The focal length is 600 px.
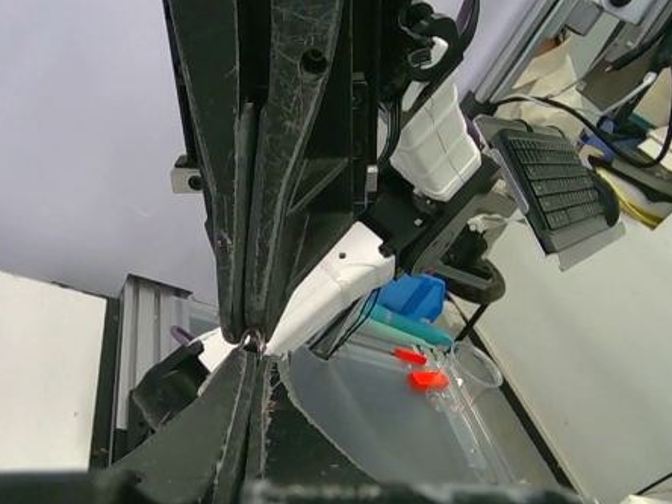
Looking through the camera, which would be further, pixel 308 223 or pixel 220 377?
pixel 308 223

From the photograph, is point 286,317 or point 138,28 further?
point 138,28

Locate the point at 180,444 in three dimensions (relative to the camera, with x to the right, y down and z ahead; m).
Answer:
(-0.023, 0.028, 0.084)

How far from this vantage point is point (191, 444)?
0.276 feet

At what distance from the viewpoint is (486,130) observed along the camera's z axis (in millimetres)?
693

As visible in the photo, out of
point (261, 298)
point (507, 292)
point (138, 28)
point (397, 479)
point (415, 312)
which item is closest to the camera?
point (261, 298)

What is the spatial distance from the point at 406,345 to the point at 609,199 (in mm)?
387

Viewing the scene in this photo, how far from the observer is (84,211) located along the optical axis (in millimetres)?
712

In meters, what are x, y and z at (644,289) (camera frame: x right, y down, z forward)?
(1.183, 0.151, 2.403)

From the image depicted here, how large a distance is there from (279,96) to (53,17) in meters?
0.53

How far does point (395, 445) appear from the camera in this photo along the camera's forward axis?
31.62 inches

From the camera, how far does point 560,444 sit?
2509mm

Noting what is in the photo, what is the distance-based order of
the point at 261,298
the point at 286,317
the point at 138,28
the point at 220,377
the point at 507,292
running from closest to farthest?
the point at 220,377 → the point at 261,298 → the point at 286,317 → the point at 138,28 → the point at 507,292

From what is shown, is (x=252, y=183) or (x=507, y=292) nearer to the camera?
(x=252, y=183)

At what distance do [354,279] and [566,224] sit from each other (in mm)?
320

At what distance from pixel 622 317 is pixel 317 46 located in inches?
100.35

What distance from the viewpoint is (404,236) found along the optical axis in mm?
542

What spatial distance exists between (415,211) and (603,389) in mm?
2196

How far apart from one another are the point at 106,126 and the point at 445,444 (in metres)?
0.63

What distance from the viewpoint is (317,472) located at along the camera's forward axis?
2.93 inches

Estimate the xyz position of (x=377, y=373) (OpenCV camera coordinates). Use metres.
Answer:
(0.063, 0.188, 0.922)

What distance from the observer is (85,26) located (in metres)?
0.60

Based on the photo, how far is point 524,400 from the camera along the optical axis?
8.905 ft
